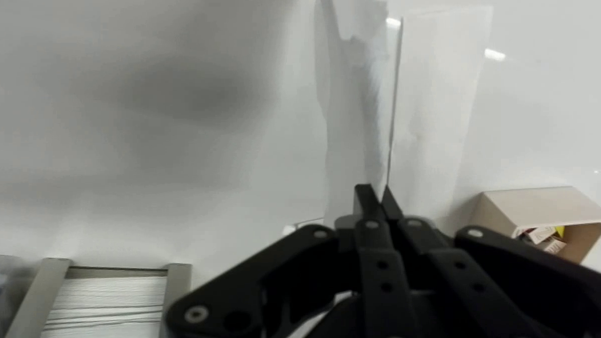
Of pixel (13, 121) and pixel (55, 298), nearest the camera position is pixel (13, 121).
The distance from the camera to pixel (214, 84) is 30 centimeters.
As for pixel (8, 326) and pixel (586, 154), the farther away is pixel (586, 154).
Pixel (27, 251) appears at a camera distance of 35 centimeters.
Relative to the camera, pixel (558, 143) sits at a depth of 40 centimeters.
